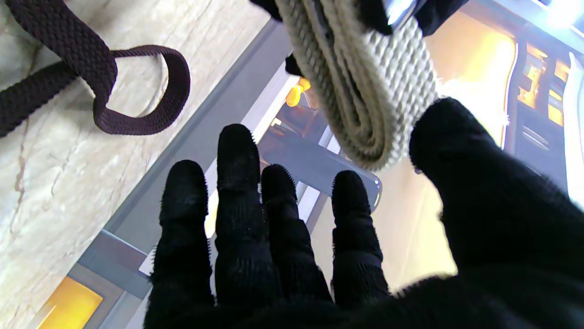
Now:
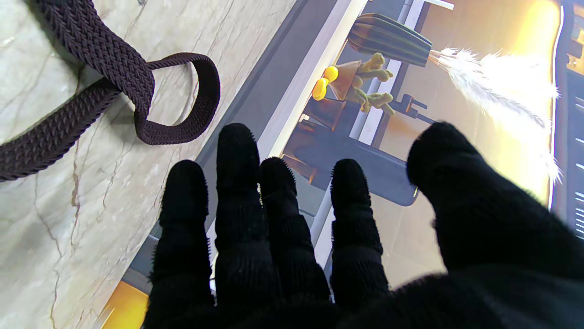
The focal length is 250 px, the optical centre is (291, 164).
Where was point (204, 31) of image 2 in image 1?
[178, 25]
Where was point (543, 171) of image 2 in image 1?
hidden
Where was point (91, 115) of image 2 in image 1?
[42, 97]
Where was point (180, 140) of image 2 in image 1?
[143, 133]
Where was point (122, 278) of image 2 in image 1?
[68, 274]
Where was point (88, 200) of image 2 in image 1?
[35, 186]
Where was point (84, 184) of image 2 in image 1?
[31, 168]
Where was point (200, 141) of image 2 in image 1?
[167, 136]
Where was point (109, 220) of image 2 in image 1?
[57, 210]
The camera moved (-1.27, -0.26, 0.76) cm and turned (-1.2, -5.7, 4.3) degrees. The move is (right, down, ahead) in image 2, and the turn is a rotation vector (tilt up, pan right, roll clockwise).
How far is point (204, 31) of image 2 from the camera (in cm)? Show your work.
Same point in image 1: (178, 25)
Lens distortion: small
With the camera's turn undone = (178, 25) rotated by (1.2, 5.7, -4.3) degrees = (196, 32)
Shift in x = 196 − 204 = -8 px, too small to triangulate
Estimated depth ≈ 28.3 cm
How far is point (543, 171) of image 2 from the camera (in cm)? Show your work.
Same point in image 1: hidden, so can't triangulate
Estimated depth ≈ 48.7 cm
